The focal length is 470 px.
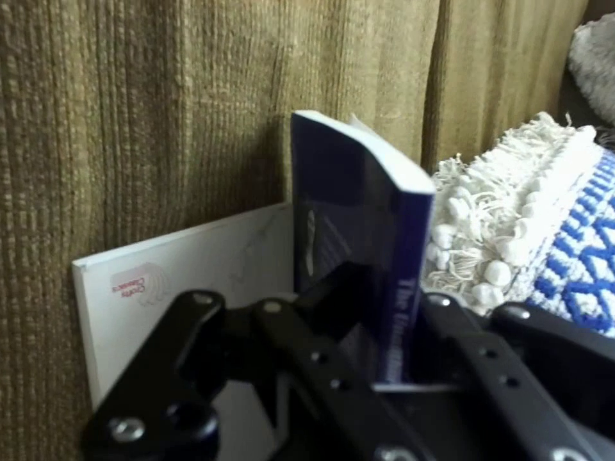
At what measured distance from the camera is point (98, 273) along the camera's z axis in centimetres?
17.4

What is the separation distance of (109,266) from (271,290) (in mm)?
101

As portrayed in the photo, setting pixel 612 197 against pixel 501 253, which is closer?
pixel 501 253

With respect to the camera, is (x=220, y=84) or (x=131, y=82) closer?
(x=131, y=82)

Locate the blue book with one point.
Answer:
[352, 193]

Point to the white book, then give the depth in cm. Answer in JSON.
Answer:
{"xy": [202, 262], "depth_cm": 21.6}

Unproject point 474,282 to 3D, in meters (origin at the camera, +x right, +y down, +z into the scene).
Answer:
(0.114, 0.036, 0.333)

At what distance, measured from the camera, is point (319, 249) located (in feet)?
0.670

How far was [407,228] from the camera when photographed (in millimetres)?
120

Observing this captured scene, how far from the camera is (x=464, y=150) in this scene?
475 millimetres

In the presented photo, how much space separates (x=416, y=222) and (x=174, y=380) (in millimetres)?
68

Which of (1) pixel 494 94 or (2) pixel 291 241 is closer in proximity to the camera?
(2) pixel 291 241

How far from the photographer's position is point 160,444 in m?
0.081

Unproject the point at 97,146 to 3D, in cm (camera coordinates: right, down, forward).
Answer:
(-7.8, -3.1, 16.9)

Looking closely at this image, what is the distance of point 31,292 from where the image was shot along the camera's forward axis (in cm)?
15.6

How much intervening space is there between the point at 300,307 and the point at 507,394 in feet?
0.188

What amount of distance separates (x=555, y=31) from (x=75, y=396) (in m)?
0.715

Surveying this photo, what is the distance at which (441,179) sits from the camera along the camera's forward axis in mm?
410

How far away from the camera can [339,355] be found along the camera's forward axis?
9.9cm
